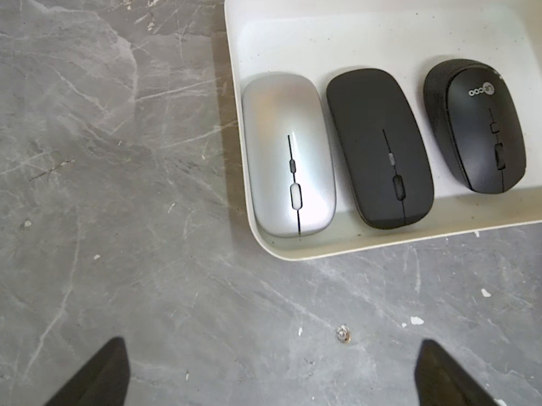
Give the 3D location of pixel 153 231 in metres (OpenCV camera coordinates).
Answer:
(-0.079, 0.017, 0.246)

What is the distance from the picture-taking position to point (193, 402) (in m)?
0.23

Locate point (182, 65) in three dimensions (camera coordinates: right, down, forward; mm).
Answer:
(-67, -99, 267)

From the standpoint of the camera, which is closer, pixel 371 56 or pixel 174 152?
pixel 174 152

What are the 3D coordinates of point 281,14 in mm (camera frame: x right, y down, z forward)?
(9, -141, 276)

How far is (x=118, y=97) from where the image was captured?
258mm

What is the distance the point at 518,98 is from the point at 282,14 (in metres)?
0.20

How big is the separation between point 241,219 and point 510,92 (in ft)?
0.72

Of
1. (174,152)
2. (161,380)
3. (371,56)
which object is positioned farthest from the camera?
(371,56)

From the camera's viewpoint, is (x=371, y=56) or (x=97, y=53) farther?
(x=371, y=56)

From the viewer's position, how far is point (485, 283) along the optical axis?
0.27m

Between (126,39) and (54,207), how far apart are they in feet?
0.41

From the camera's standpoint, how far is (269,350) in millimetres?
243

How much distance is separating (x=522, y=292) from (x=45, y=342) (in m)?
0.32

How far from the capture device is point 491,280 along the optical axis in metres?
0.27

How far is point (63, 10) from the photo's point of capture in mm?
264

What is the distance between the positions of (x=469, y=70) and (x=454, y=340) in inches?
6.97

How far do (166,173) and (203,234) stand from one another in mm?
48

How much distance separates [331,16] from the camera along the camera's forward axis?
0.28m

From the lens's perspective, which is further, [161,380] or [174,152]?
[174,152]

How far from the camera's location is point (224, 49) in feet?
0.90

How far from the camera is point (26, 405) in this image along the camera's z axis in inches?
8.82

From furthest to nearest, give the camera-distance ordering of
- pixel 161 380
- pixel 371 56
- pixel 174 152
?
pixel 371 56 > pixel 174 152 > pixel 161 380
